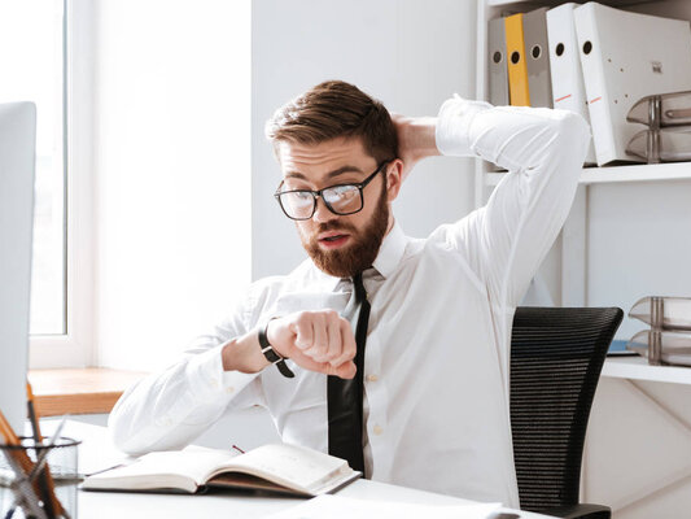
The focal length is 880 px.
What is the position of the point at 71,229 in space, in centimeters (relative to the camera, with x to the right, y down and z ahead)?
(-67, -8, 216)

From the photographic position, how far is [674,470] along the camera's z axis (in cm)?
211

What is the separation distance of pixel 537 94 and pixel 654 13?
1.23 feet

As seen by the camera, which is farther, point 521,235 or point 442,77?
point 442,77

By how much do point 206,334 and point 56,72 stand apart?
0.99m

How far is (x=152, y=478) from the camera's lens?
39.7 inches

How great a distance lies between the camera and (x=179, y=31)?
1961 mm

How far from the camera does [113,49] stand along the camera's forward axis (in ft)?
6.99

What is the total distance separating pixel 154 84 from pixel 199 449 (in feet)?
3.47

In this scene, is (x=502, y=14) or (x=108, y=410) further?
(x=502, y=14)

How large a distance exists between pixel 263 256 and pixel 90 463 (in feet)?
2.48

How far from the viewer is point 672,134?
1.83 m

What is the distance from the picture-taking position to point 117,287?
2140 mm

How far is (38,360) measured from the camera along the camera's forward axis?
83.3 inches

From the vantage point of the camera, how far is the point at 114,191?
2.14 meters

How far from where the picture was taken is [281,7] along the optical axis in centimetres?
185

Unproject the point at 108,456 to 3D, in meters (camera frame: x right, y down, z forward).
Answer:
(-0.33, 0.28, 1.23)

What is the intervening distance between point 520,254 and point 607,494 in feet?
3.35

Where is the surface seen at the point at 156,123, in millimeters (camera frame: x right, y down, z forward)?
(-438, -313, 2030)

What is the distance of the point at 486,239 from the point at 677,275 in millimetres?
829

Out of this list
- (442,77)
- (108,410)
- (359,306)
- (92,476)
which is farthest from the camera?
(442,77)

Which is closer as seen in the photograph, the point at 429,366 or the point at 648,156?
the point at 429,366

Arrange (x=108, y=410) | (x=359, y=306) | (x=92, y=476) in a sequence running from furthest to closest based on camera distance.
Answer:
(x=108, y=410) > (x=359, y=306) > (x=92, y=476)
